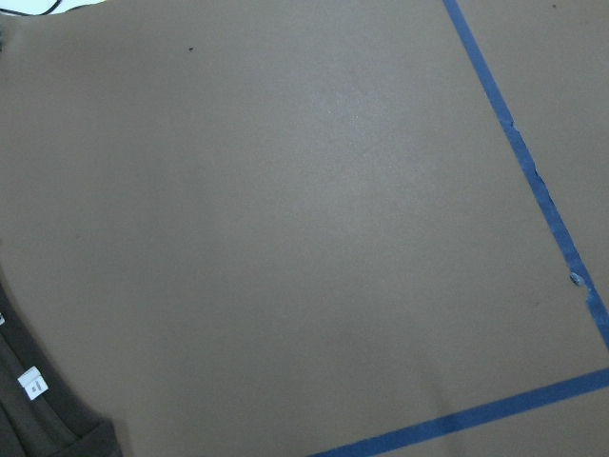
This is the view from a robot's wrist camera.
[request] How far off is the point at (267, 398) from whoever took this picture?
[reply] 0.277 m
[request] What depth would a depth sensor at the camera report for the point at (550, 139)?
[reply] 0.317 m
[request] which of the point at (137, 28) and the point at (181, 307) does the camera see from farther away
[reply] the point at (137, 28)
